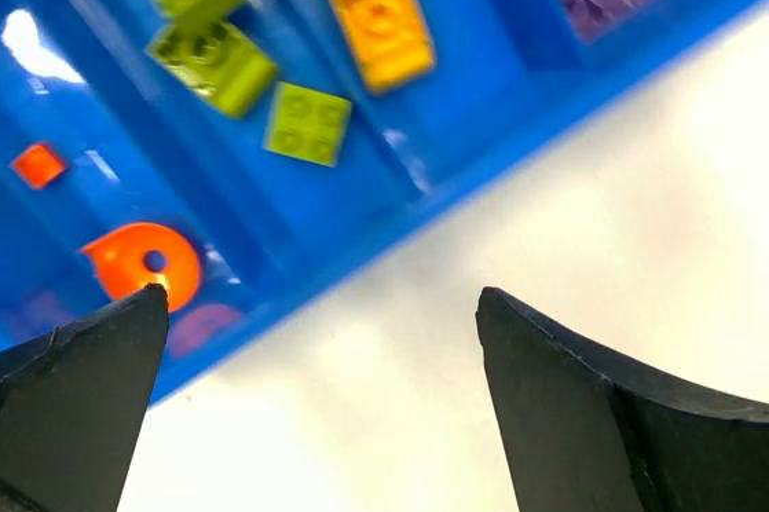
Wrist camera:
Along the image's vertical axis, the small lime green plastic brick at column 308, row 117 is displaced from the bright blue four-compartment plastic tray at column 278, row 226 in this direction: up.
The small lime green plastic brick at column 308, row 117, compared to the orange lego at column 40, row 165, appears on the right side in the image.
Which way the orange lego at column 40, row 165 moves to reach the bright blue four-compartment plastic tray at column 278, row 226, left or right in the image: right.
